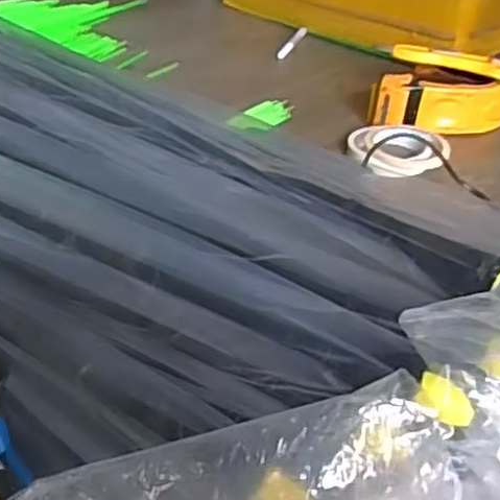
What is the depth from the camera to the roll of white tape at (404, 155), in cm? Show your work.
Edges: (345, 151), (450, 151)
Physical size across the view ≈ 11.9 cm
Apparent size = 450 − 345 = 105 px
Focal length ≈ 730 px
Distance from the camera = focal length × physical size / apparent size = 730 × 11.9 / 105 = 82.7 cm
